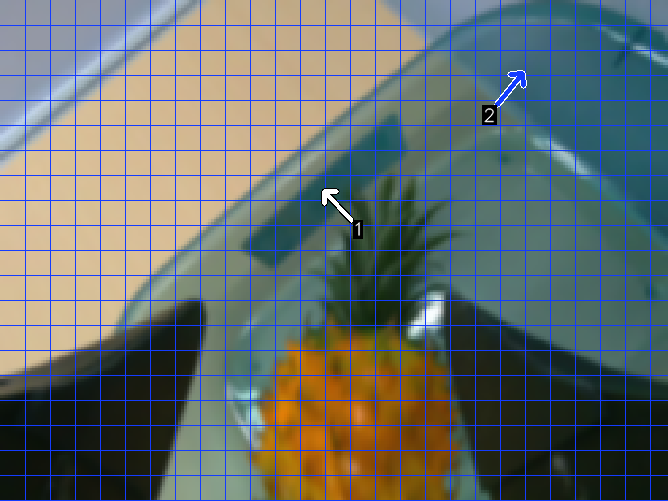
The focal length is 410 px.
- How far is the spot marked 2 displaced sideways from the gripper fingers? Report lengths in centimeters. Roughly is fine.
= 13 right
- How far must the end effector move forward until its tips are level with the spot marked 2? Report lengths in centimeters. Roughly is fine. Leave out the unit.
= 17
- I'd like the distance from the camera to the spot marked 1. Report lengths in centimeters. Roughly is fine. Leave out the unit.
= 26
